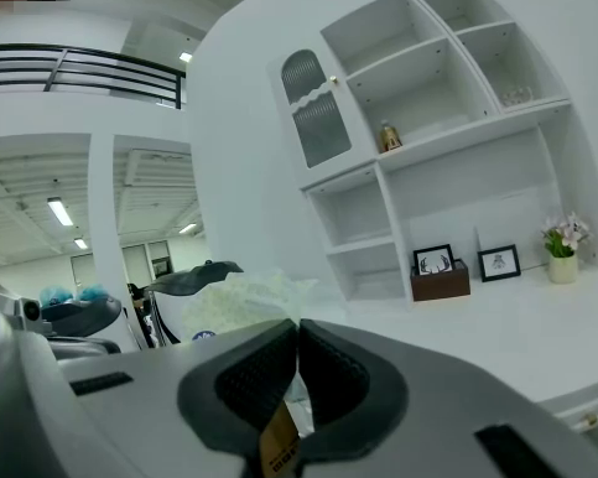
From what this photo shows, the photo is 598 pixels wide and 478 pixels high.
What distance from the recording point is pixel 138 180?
2.195 m

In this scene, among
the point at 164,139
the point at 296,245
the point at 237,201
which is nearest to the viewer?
the point at 296,245

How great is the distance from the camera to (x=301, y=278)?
1.087m

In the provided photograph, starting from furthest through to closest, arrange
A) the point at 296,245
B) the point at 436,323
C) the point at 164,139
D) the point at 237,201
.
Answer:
the point at 164,139
the point at 237,201
the point at 296,245
the point at 436,323

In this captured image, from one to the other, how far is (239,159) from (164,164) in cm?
172.5

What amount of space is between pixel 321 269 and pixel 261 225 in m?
0.493

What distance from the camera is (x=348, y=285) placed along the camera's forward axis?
0.790 meters

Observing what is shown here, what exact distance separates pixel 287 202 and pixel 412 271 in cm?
73.1

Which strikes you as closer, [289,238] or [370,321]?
[370,321]

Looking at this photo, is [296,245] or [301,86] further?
[296,245]

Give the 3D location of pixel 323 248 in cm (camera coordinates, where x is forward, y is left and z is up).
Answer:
(69.6, -9.3, -3.5)

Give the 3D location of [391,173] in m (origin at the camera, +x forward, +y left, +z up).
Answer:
(0.718, -0.394, 0.274)

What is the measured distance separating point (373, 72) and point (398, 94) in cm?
21.2

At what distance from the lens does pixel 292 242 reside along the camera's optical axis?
1.084 m

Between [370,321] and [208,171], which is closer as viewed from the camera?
[370,321]

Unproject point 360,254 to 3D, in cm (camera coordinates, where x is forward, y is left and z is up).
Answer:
(84.6, -28.8, -7.3)

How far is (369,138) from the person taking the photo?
20.48 inches

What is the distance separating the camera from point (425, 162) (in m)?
0.633

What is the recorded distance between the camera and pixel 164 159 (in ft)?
6.654

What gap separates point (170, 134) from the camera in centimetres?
157.7

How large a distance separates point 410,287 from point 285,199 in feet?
2.567

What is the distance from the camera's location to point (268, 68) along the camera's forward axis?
0.686m

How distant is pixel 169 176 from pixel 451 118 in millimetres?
3306
